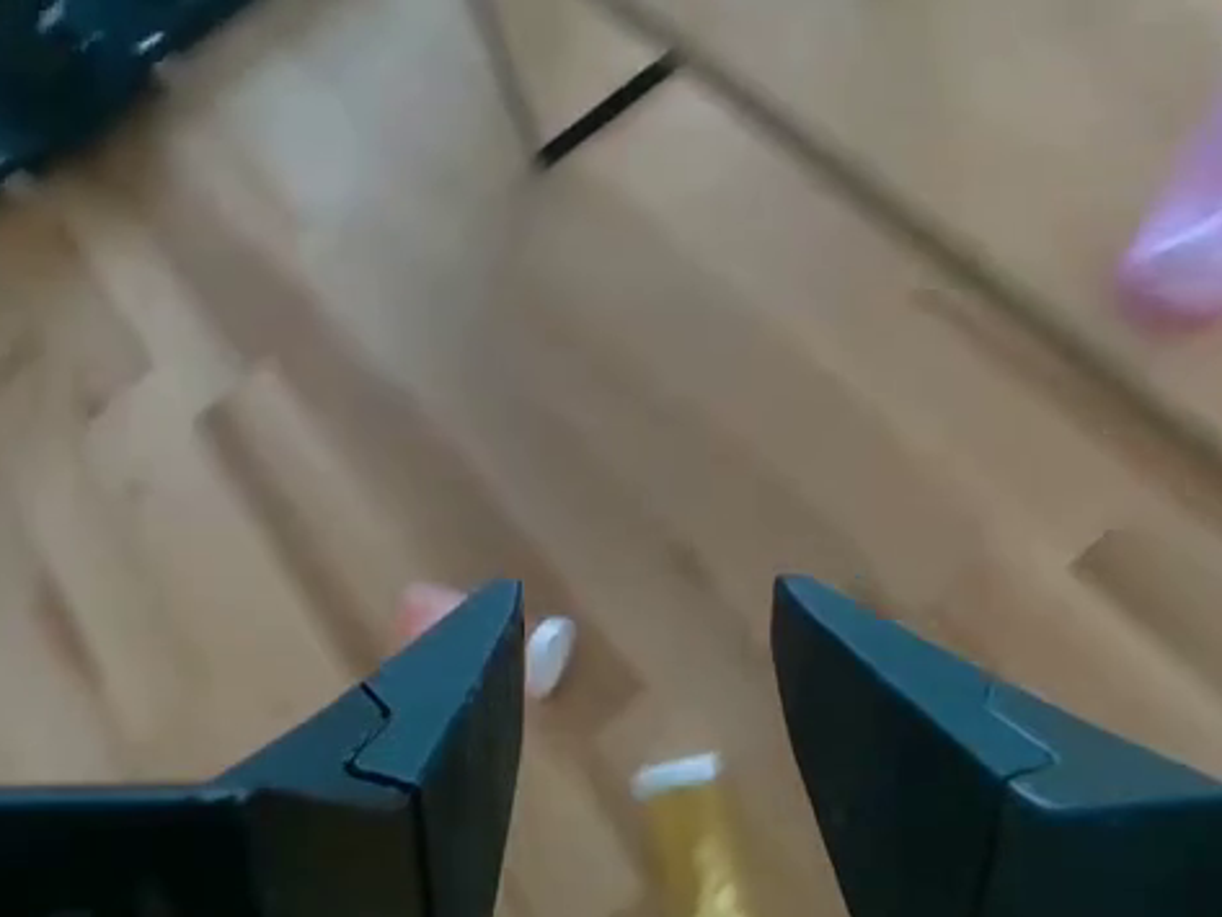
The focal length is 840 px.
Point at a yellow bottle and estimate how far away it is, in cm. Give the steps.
Pixel: (693, 827)
Endpoints: (652, 856), (735, 839)
Span in the image = sqrt((735 - 652)**2 + (856 - 839)**2) = 85 px
Physical span ~ 2.9 cm
Depth = focal length * physical span / span in the image = 840 * 2.9 / 85 = 28.7 cm
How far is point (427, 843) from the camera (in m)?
0.06
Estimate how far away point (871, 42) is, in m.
0.20
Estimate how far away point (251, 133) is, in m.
0.44
